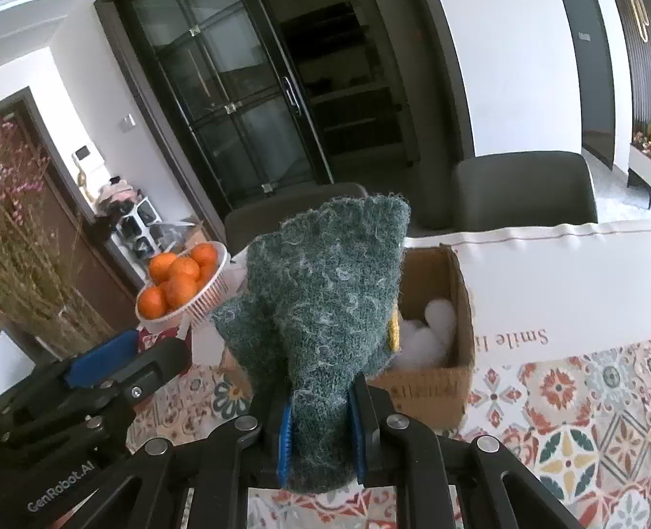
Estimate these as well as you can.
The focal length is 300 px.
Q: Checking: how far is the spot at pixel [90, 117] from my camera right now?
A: about 1.30 metres
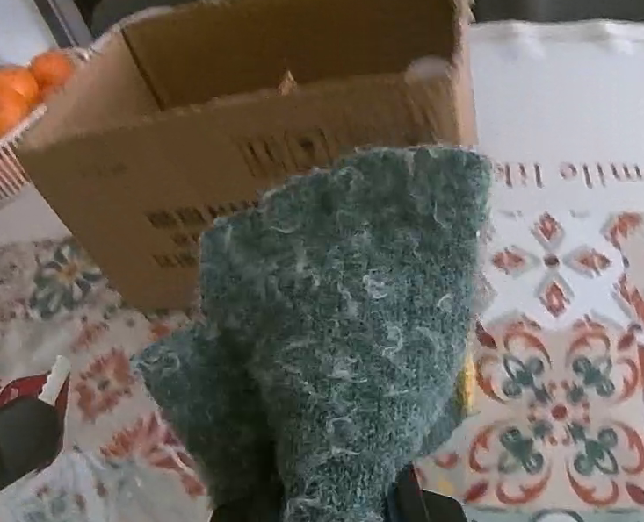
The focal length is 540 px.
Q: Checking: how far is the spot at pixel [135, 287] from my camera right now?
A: about 0.34 metres
